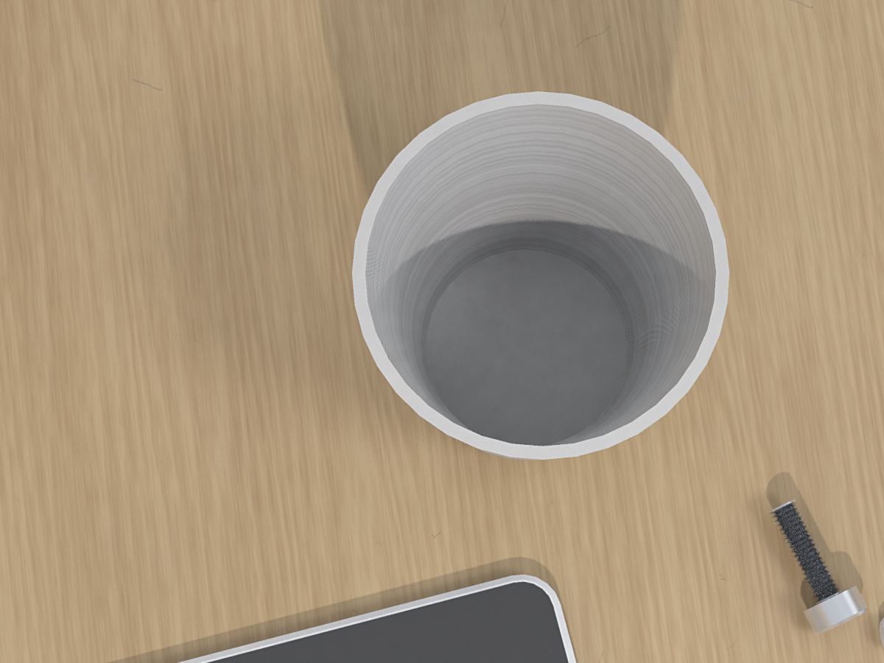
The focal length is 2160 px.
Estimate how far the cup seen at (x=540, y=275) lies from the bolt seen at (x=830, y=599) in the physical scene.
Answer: 0.115 meters
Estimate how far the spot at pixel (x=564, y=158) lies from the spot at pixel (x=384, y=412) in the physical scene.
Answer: 0.096 meters
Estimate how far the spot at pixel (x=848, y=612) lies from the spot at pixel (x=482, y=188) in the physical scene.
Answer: 0.144 meters
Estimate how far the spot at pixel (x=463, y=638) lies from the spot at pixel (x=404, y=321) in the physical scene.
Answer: 0.085 meters
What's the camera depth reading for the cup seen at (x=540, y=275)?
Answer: 0.583 meters
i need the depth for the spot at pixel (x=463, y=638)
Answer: 0.560 meters
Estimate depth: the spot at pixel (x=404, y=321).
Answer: 0.544 meters
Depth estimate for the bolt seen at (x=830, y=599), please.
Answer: 0.555 meters
